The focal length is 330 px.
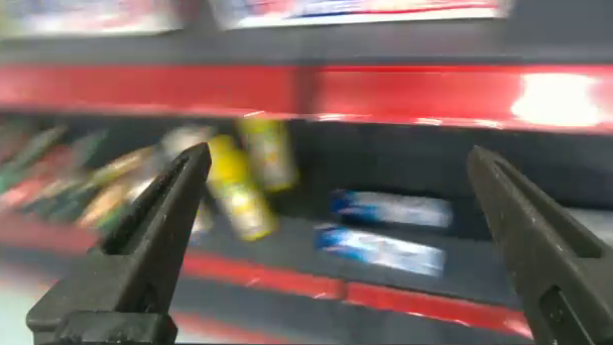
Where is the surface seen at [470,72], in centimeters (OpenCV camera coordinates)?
(10.7, -6.6, 21.2)

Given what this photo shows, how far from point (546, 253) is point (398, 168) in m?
0.620

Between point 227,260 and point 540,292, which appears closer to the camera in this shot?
point 540,292

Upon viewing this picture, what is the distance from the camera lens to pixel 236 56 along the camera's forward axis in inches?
10.26

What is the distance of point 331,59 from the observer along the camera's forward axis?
23.6cm

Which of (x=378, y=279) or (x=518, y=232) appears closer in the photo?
(x=518, y=232)

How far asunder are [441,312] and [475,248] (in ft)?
0.402

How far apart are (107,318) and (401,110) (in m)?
0.213

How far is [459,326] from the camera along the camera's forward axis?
1.845 ft

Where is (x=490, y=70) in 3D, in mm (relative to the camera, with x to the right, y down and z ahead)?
(119, -66, 209)

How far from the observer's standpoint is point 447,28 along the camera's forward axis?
0.238 meters

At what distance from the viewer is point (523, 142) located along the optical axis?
1.978 feet

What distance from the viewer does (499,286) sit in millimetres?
510

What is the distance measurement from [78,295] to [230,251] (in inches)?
22.94

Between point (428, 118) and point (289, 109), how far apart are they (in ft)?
0.344

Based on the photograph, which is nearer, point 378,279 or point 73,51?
point 73,51

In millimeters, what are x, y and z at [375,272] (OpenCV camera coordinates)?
(118, 170, 556)

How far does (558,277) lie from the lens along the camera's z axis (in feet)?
0.250

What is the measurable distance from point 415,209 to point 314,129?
0.927 ft

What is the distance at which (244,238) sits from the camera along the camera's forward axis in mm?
637

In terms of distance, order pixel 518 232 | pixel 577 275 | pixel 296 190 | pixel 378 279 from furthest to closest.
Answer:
pixel 296 190
pixel 378 279
pixel 518 232
pixel 577 275

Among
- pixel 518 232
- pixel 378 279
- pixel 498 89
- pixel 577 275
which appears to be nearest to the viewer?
pixel 577 275

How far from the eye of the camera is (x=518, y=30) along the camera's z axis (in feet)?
0.723
